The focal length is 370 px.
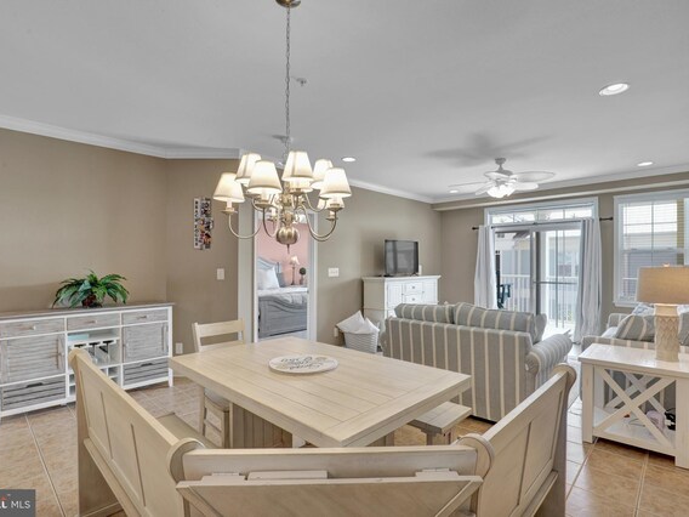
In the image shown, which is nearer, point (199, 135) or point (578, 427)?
point (578, 427)

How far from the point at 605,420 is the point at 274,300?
439 centimetres

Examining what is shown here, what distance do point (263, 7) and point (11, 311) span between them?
3275mm

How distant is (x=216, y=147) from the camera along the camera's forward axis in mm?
4017

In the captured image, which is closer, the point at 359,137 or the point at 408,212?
the point at 359,137

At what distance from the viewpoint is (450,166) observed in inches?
194

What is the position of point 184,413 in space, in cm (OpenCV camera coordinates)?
(-137, 133, 318)

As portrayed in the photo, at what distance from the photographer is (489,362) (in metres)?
2.94

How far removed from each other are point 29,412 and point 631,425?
4.78 meters

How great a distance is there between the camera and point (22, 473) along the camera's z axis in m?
2.26

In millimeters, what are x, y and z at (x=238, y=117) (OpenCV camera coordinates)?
(-914, -1216, 3191)

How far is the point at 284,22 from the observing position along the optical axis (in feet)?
6.33

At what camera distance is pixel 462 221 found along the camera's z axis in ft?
24.1

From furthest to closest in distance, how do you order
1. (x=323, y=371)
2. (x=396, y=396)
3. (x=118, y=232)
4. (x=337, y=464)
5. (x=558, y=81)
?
1. (x=118, y=232)
2. (x=558, y=81)
3. (x=323, y=371)
4. (x=396, y=396)
5. (x=337, y=464)

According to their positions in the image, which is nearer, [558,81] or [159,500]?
[159,500]

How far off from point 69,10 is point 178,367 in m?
1.92

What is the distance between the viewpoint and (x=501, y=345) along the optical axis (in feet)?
9.40

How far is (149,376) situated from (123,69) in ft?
9.11

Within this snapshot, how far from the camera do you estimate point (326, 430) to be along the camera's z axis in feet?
4.26

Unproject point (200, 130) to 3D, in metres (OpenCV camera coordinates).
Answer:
(-1.36, -1.21, 3.51)

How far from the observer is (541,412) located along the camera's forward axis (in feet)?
4.32

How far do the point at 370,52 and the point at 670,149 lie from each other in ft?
13.2

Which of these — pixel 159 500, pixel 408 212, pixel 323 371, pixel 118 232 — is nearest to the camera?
pixel 159 500
